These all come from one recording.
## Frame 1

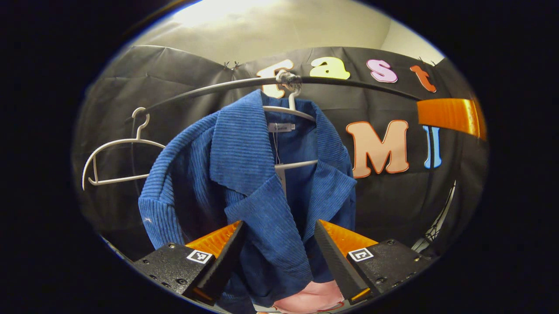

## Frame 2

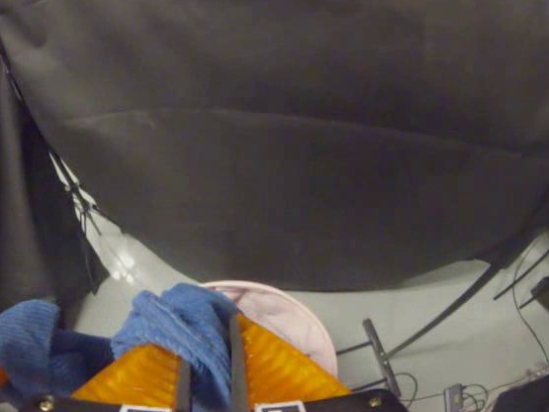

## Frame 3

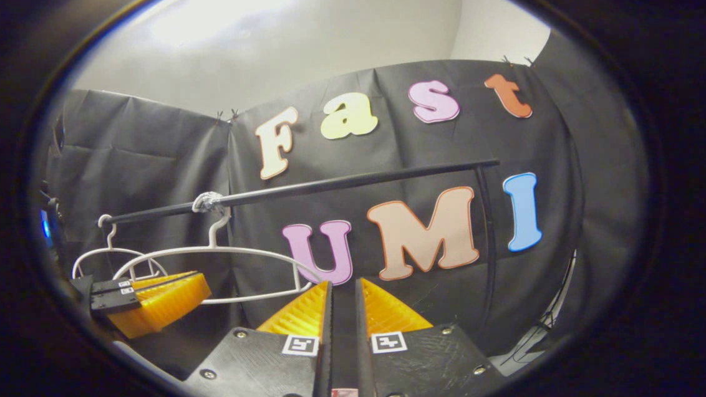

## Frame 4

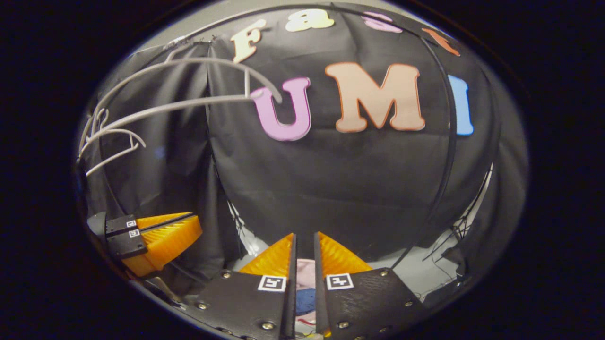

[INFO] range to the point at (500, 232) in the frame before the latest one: 520mm
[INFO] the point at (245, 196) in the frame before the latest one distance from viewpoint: 249mm
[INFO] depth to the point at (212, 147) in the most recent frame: 666mm
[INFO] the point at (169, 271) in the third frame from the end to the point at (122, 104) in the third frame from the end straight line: 518mm
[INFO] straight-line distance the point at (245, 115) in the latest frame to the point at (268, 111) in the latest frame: 125mm
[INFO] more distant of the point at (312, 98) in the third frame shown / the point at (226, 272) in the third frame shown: the point at (312, 98) in the third frame shown
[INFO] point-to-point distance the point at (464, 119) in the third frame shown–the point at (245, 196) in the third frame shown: 789mm
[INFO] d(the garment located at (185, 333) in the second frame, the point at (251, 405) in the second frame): 47mm
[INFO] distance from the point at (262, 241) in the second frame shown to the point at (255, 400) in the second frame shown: 607mm
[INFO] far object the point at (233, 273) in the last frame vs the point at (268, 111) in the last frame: the point at (268, 111) in the last frame
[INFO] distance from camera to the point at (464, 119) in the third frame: 635mm
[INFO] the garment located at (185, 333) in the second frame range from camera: 111mm
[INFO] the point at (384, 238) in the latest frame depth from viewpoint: 602mm
